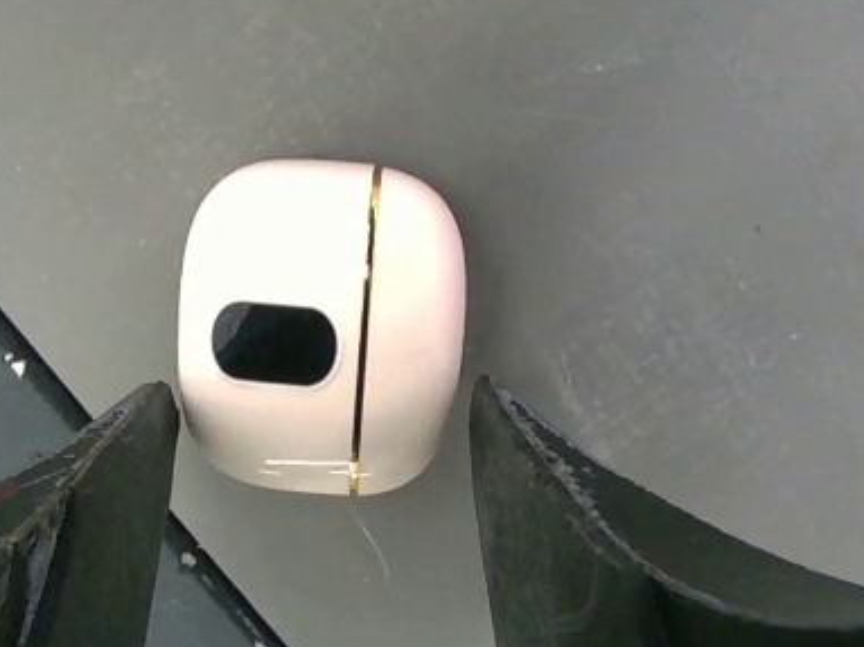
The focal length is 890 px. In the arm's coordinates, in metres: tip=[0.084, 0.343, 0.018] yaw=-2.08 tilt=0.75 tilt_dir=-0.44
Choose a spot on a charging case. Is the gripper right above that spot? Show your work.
Charging case: pixel (323, 276)
Going straight down, the gripper lands at: (322, 402)
Offset right in the picture ≈ 0.001 m
Offset up in the picture ≈ 0.023 m
Picture right, in the arm's axes = (cos(yaw), sin(yaw)) = (cos(-2.08), sin(-2.08)) = (-0.487, -0.873)
Picture up, in the arm's axes = (-sin(yaw), cos(yaw)) = (0.873, -0.487)
Move = offset right × picture right + offset up × picture up = 0.001 × (-0.487, -0.873) + 0.023 × (0.873, -0.487) = (0.020, -0.012) m
Target = tip + move = (0.084, 0.343) + (0.020, -0.012) = (0.104, 0.331) m
Length of the move = √(0.020² + (-0.012)²) = 0.023 m
Lined up (within 0.02 m)? 0.023 ≥ 0.02, so no
